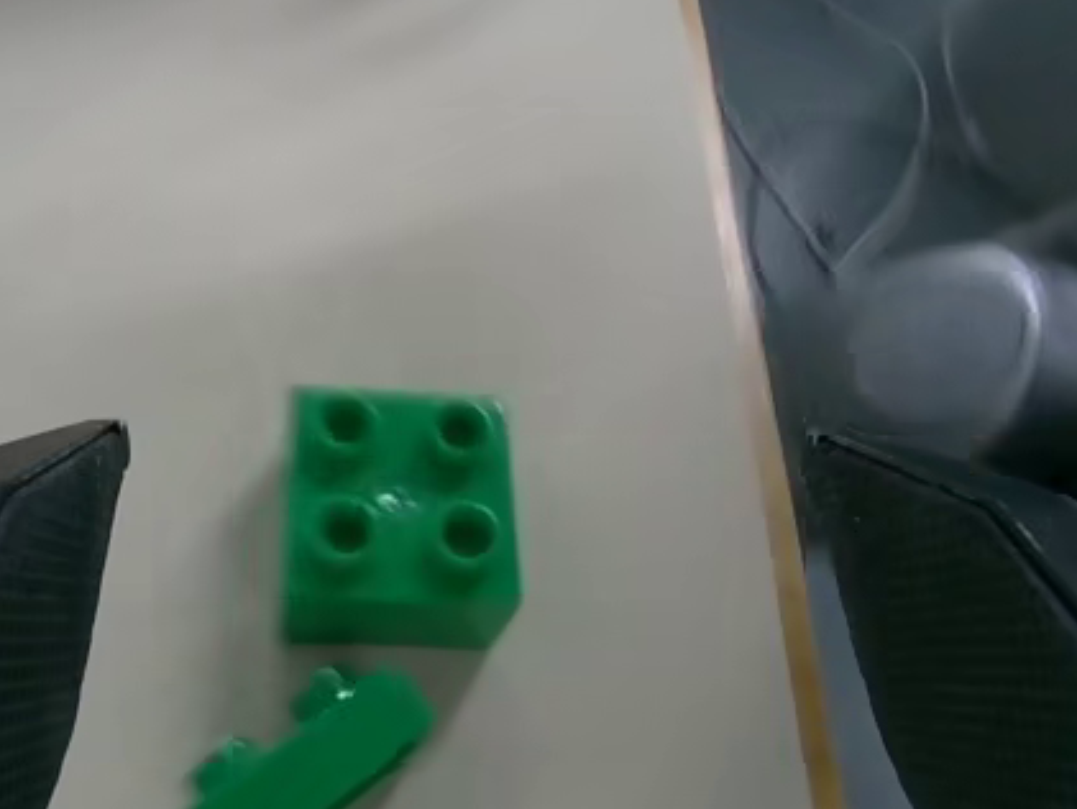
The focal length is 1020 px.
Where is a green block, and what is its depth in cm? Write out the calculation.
Location: (400, 554)
Endpoints: (399, 645), (407, 394)
Size in the image = √((407 − 399)² + (645 − 394)²) = 251 px
Actual size ≈ 3.5 cm
Depth = focal length × actual size ÷ size in the image = 1020 × 3.5 ÷ 251 = 14.2 cm
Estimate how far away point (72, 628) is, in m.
0.086
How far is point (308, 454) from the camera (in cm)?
14.0
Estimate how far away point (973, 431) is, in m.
0.348
